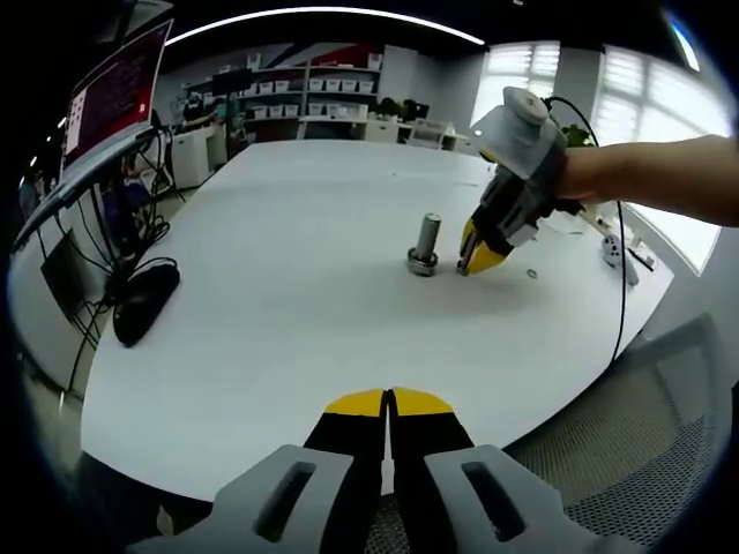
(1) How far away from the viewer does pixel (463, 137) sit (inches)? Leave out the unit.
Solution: 121.3
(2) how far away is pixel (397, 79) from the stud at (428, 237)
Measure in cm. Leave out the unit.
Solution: 607.4
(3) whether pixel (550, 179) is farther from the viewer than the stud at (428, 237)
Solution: No
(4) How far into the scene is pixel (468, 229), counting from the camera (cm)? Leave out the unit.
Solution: 28.3
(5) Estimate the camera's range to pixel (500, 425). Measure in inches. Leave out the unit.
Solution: 6.0
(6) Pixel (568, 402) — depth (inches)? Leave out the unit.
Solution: 6.4
